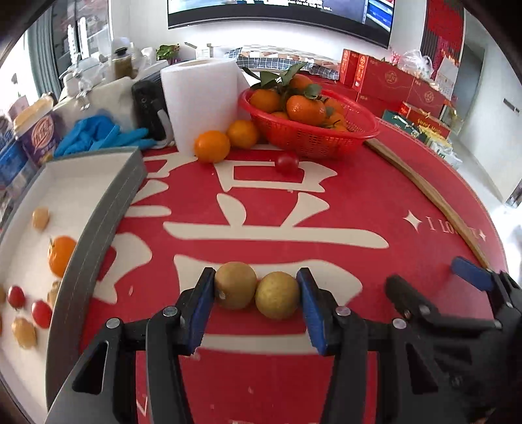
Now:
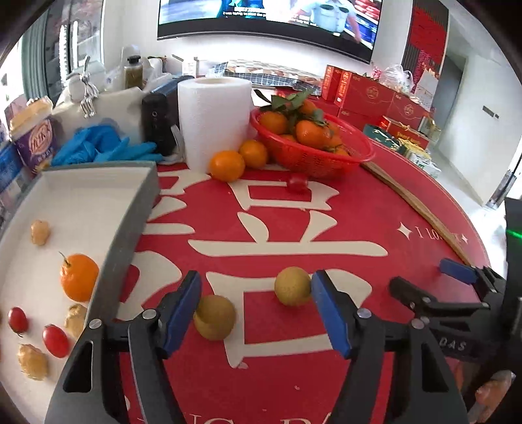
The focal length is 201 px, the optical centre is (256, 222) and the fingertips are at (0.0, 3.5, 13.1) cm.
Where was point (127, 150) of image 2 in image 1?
[119, 138]
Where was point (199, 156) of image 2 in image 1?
[186, 139]
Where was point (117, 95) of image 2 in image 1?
[109, 86]
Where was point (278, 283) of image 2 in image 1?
[246, 271]
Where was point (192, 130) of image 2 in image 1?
[178, 114]
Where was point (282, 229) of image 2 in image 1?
[262, 212]
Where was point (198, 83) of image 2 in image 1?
[181, 66]
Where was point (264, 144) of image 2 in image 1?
[254, 123]
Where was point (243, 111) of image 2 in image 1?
[230, 90]
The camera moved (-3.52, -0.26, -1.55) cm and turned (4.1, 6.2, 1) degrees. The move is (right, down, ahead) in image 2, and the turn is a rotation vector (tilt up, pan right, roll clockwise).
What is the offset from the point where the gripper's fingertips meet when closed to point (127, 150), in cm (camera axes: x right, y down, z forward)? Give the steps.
Same point in image 1: (119, 138)
Lens distortion: too large to triangulate
Depth by eye ≈ 18.2 cm
Right of the camera ≈ -14.6 cm
Down from the camera ≈ -8.1 cm
From the fingertips = (right, down, depth) − fingertips = (-14.6, -8.1, 18.2) − (0.0, 3.5, 13.1) = (-14.6, -11.6, 5.1) cm
Between the fingers? no
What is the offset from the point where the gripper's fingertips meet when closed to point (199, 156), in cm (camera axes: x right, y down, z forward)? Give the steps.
Same point in image 1: (186, 139)
Lens distortion: too large to triangulate
Depth by eye ≈ 20.2 cm
Right of the camera ≈ -6.1 cm
Down from the camera ≈ -7.1 cm
From the fingertips = (right, down, depth) − fingertips = (-6.1, -7.1, 20.2) − (0.0, 3.5, 13.1) = (-6.1, -10.6, 7.1) cm
Between the fingers? no
